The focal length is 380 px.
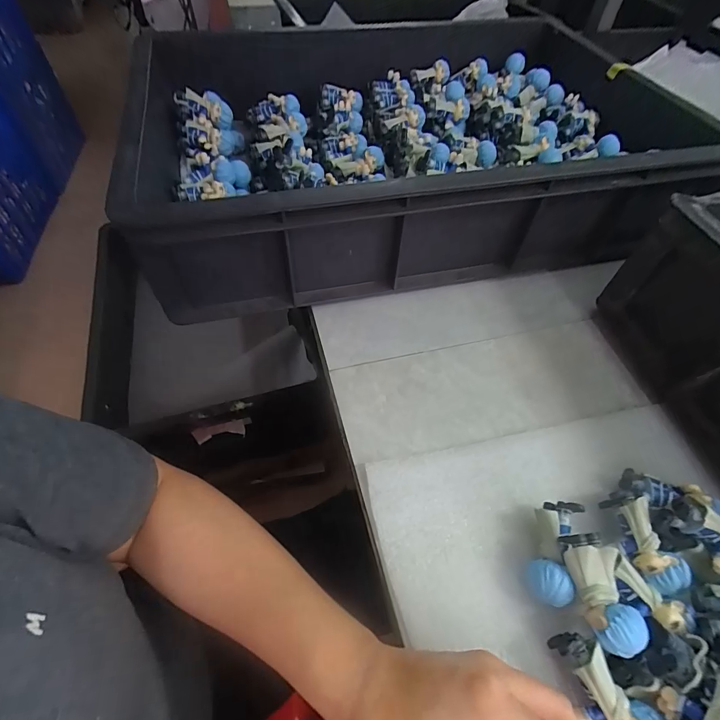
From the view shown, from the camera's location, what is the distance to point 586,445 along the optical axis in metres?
0.313

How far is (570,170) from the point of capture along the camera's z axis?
13.40 inches

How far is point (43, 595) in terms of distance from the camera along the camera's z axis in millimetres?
170

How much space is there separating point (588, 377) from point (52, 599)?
412mm

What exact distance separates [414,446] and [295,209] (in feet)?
0.667

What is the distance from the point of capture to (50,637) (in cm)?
16.5

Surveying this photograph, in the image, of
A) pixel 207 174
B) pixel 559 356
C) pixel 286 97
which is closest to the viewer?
pixel 559 356

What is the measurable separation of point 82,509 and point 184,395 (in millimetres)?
652

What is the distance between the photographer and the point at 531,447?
0.307 m

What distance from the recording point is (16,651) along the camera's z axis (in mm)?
152

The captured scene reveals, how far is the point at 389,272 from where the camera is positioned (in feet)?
1.284

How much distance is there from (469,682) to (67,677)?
0.184 m

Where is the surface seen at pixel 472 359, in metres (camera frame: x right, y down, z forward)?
(0.107, 0.000, 0.366)

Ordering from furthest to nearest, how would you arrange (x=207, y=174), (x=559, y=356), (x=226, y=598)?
(x=207, y=174) → (x=559, y=356) → (x=226, y=598)

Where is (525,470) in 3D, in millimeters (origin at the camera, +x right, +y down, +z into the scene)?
(129, 86, 296)

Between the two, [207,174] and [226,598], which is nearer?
[226,598]

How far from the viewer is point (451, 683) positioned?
17.4cm

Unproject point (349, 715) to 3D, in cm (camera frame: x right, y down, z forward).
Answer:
(-0.5, 17.2, 17.8)

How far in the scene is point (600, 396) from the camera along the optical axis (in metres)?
0.342

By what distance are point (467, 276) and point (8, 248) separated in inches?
74.72

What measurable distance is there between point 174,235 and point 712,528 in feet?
1.323

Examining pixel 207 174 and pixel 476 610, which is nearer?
pixel 476 610

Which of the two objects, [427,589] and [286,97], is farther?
[286,97]
